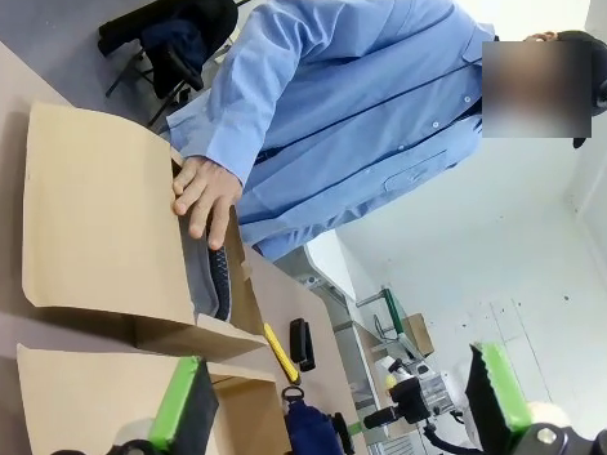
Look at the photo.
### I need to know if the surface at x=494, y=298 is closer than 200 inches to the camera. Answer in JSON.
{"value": true}

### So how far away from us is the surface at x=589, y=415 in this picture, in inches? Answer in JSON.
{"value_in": 119.2}

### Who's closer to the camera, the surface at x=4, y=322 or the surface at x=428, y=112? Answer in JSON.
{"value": "surface at x=4, y=322"}

